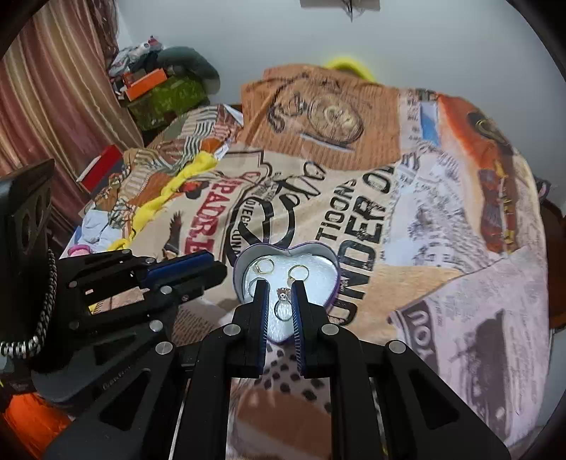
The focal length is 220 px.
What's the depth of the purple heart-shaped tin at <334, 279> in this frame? Approximately 18.5 centimeters.
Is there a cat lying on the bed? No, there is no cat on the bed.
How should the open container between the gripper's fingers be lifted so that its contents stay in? Keep it level and lift slowly.
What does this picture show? A black gripper reaches over a bed with a patterned cover, towards a small open container with jewellery-like items inside, with a curtain and a pile of belongings in the background.
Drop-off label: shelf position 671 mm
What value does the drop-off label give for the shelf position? 671 mm
